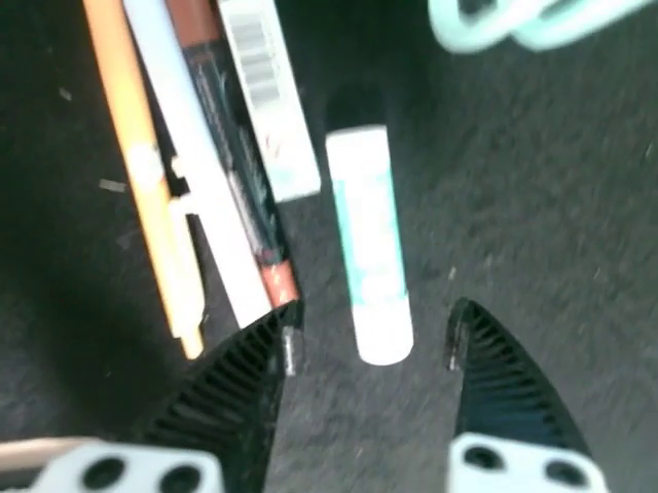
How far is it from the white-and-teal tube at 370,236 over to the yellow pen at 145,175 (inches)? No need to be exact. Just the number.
3
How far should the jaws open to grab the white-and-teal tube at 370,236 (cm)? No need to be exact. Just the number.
2
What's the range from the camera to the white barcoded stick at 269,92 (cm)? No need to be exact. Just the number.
16
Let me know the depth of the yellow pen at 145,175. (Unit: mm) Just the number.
159
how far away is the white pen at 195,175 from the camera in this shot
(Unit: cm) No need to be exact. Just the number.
16
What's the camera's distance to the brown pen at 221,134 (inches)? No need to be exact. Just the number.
6
